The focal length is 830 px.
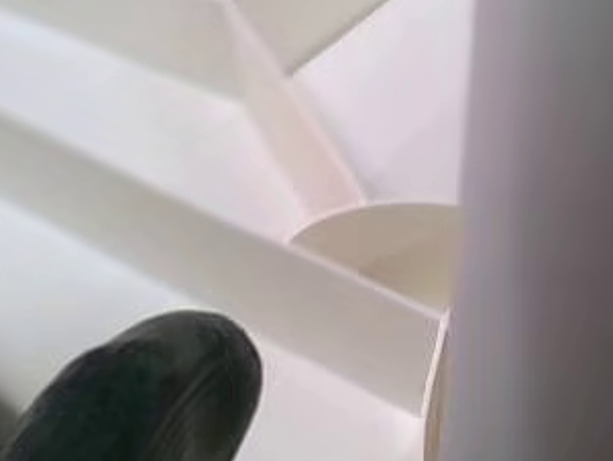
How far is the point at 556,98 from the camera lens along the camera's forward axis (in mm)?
44

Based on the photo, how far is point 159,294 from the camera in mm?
152

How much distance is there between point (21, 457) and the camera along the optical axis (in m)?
0.064

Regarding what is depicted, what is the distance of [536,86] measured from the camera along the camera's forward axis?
0.045 metres

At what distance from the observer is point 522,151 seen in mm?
48

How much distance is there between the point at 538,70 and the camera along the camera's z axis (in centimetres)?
4.5

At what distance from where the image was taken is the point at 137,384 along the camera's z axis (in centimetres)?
7.4
